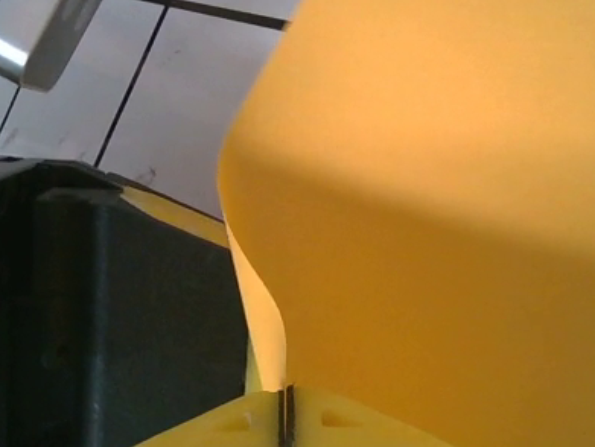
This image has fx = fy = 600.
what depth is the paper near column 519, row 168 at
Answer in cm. About 13.7 centimetres
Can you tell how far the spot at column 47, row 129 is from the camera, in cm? About 28.4 centimetres
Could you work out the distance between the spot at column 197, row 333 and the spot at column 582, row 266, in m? About 0.083 metres
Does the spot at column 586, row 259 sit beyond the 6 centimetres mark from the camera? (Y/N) Y
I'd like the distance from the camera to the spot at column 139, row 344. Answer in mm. About 123 millimetres
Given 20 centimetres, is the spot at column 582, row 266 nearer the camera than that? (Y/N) Y
